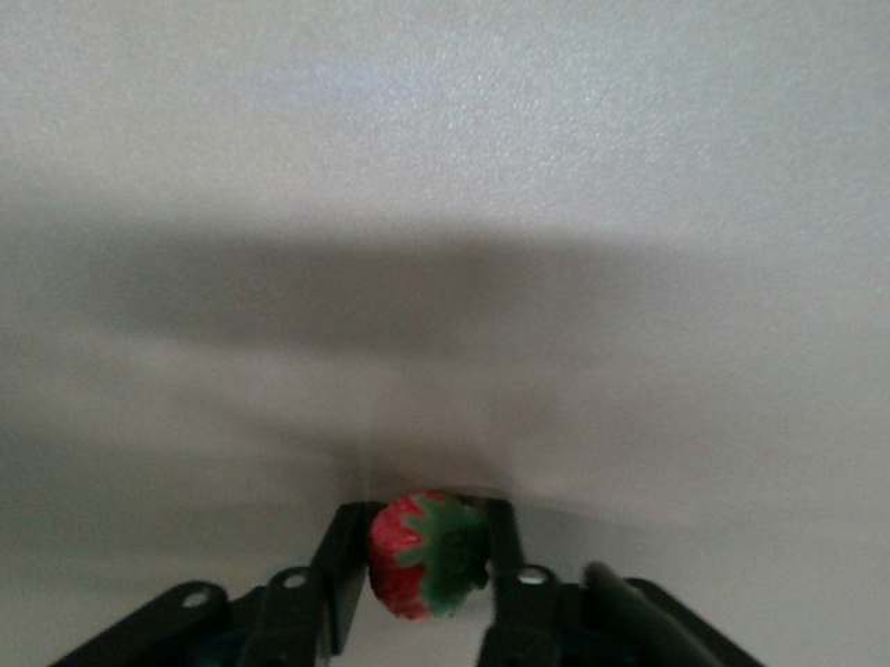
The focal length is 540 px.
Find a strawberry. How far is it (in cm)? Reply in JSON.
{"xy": [427, 541], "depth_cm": 13.4}
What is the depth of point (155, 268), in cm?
14.0
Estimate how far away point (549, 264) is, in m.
0.135
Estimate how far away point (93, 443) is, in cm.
15.3
